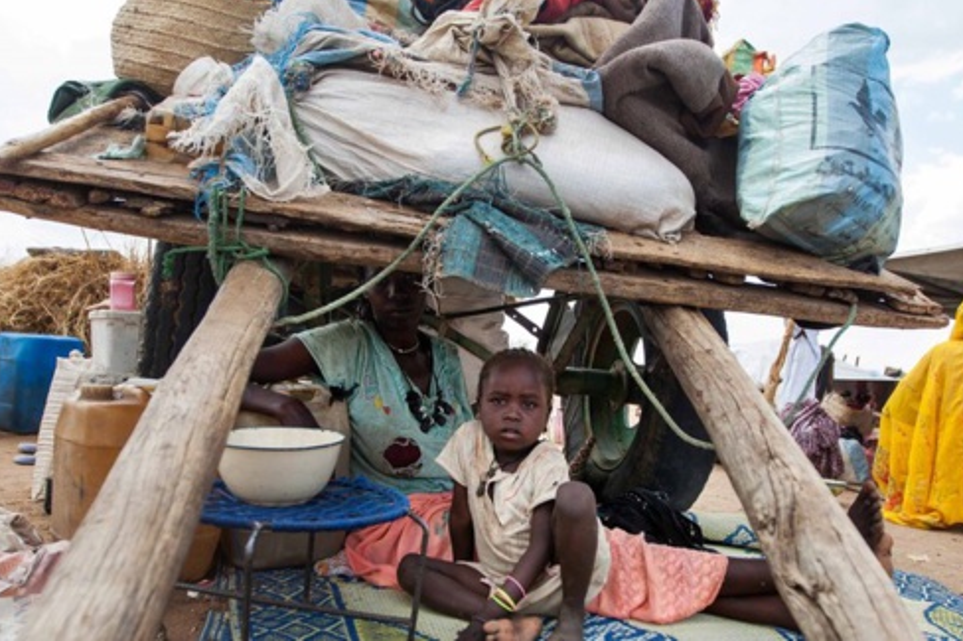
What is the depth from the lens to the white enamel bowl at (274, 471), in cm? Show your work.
Edges: (217, 466), (335, 466)
Actual span parallel to the image plane ~ 28.1 cm
Span in pixels = 335 - 217 = 118 px
Focal length ~ 810 px
Depth = focal length * actual span / span in pixels = 810 * 28.1 / 118 = 192.9 cm
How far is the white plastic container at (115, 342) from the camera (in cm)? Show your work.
Edges: (115, 309), (115, 378)
Actual span parallel to the image plane ~ 29.3 cm
Span in pixels = 378 - 309 = 69 px
Depth = focal length * actual span / span in pixels = 810 * 29.3 / 69 = 344.0 cm
